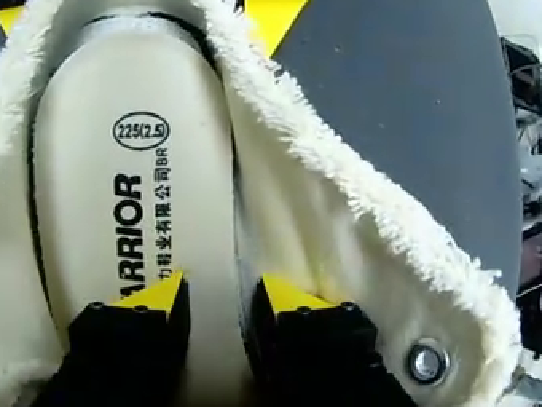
distance from camera to the surface at 365,302, in cm?

8.1

Tell me how far into the scene the surface at 305,205 sits, measured from the camera. Use cm.

8.7

Estimate, in the real 3D scene, the distance from the insole at 134,166 to the surface at 185,158. Use cm.

1.5

how far is the surface at 113,265 from the surface at 415,280 in real life
Use cm.

7.8

Could you estimate how far the insole at 134,166 is from the camera, in cm?

8.8

Estimate the extra distance from the camera to the surface at 396,120 compared with the surface at 185,158. Use cm.

5.1

How far away from the viewer does the surface at 407,10 sit, in cm?

14.3

How far away from the viewer does the surface at 415,280 sit, in cm?

6.6

